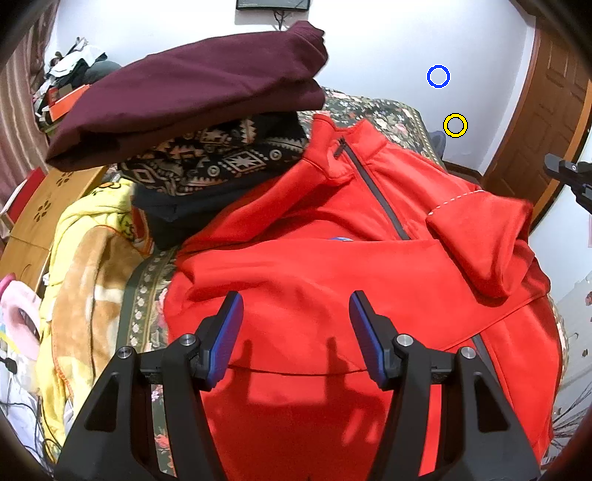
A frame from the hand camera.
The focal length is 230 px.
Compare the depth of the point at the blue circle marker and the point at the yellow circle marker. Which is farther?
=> The point at the yellow circle marker
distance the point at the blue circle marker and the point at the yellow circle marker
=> 45.0 centimeters
